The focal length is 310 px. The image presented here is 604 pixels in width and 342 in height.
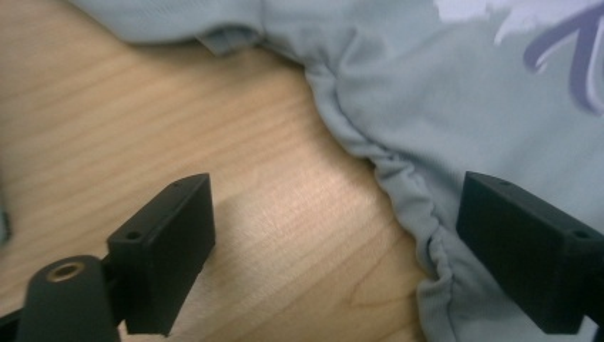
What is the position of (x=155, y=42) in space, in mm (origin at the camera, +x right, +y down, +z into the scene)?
(-62, -55, 130)

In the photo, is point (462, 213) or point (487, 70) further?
point (487, 70)

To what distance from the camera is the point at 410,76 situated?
0.360ft

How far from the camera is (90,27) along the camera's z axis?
14.0cm

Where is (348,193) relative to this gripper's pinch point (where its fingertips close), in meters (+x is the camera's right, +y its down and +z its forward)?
(0.007, 0.001, 0.001)

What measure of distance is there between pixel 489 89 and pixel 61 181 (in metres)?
0.165

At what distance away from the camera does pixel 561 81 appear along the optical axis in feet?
0.405

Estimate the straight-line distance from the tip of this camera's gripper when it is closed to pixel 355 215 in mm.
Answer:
13

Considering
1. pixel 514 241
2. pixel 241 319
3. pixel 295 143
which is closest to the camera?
pixel 514 241

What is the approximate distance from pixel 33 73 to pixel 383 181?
15.1 cm

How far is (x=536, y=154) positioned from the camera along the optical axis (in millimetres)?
107

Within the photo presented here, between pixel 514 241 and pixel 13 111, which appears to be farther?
pixel 13 111

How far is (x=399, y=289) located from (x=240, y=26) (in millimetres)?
109

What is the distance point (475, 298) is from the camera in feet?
0.282

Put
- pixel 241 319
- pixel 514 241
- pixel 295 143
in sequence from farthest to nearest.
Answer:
pixel 295 143 → pixel 241 319 → pixel 514 241

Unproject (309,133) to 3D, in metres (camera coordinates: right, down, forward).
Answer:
(0.003, -0.015, 0.123)

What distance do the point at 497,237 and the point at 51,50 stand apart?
0.184 metres

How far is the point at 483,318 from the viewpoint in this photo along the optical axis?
0.284ft

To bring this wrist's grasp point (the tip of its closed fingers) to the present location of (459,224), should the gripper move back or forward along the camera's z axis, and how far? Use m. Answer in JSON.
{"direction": "back", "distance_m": 0.022}

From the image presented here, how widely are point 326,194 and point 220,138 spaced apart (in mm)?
47

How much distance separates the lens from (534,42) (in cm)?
13.2

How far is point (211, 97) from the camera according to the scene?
0.421 feet

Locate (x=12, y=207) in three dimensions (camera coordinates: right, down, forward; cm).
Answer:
(-10.3, 1.3, 10.9)

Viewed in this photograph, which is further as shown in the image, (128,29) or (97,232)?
(128,29)

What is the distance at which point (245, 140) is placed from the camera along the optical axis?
0.122 metres

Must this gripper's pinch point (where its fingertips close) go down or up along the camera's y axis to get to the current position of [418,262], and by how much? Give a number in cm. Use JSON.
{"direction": "down", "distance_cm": 2.2}

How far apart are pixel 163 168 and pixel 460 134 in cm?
10.8
